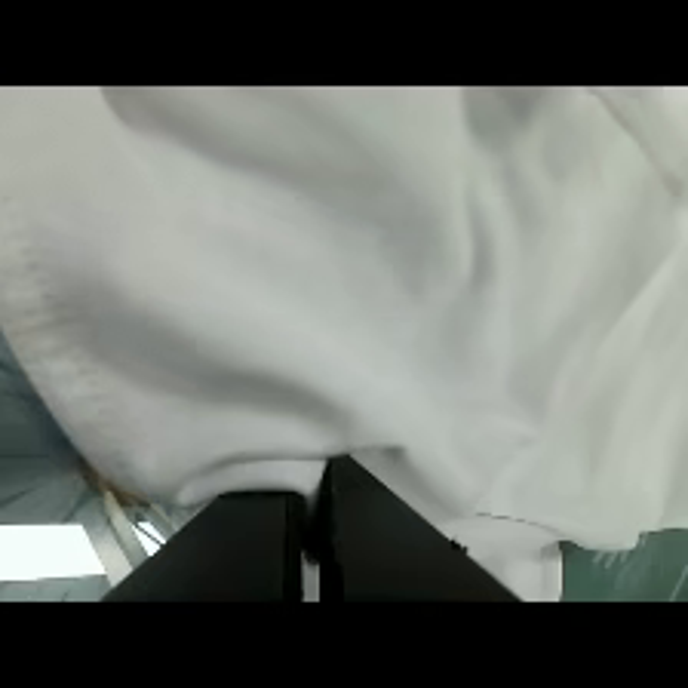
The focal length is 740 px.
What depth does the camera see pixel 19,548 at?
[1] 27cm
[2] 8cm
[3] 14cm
3
